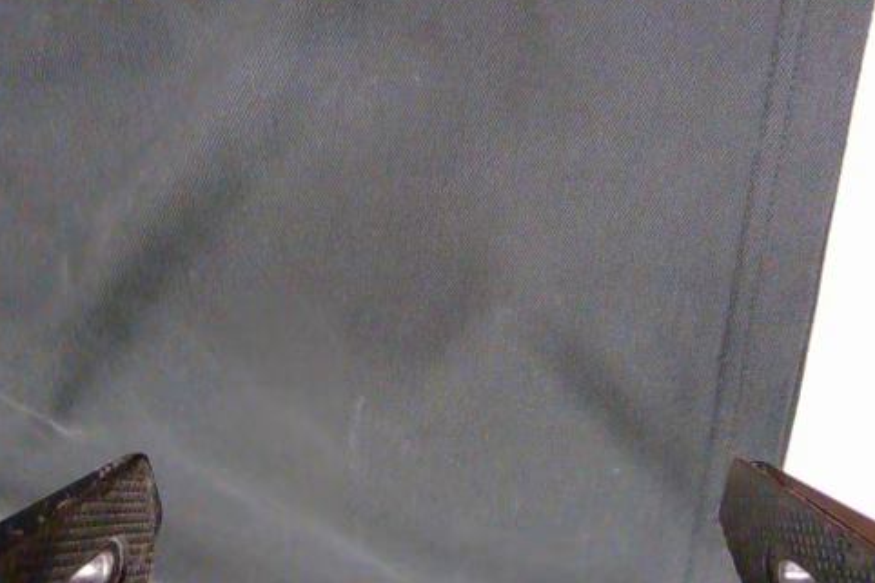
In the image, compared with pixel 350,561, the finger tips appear higher.
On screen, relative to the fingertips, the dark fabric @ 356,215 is higher.
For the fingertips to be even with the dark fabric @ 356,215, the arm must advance 0.093 meters.
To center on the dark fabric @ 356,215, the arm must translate left.
